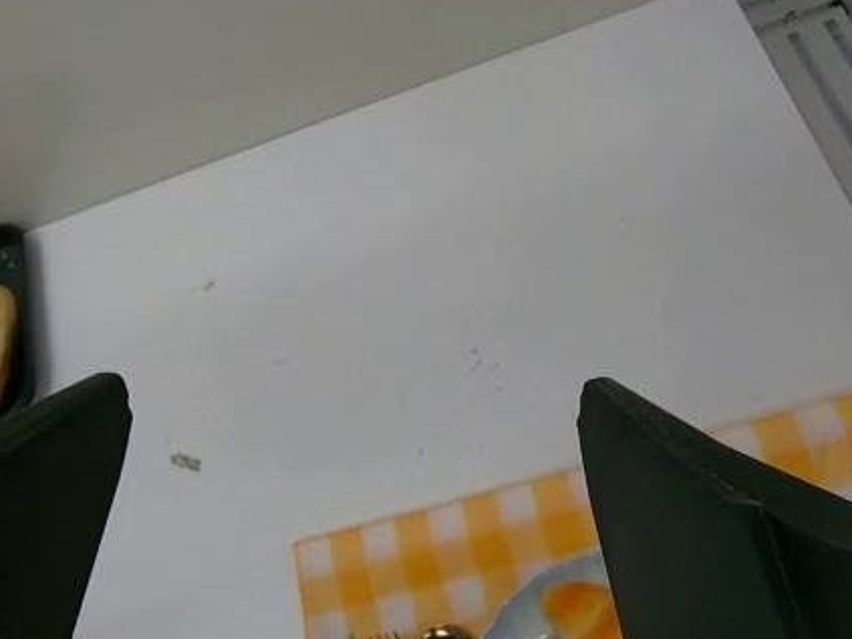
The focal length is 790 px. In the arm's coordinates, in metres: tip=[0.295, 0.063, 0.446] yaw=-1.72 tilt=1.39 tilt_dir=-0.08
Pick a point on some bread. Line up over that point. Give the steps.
Bread: pixel (587, 617)
Spot straight below the gripper: (618, 632)
Error right in the image ≈ -0.012 m
Error up in the image ≈ 0.003 m
Image right, in the arm's axes = (cos(yaw), sin(yaw)) = (cos(-1.72), sin(-1.72)) = (-0.149, -0.989)
Image up, in the arm's axes = (-sin(yaw), cos(yaw)) = (0.989, -0.149)
Move = error right * image right + error up * image up = -0.012 * (-0.149, -0.989) + 0.003 * (0.989, -0.149) = (0.005, 0.011) m
New position = tip + move = (0.295, 0.063) + (0.005, 0.011) = (0.300, 0.074) m
Length of the move = sqrt(0.005^2 + 0.011^2) = 0.012 m
Lined up to begin with (within 0.02 m)? 0.012 < 0.02, so yes
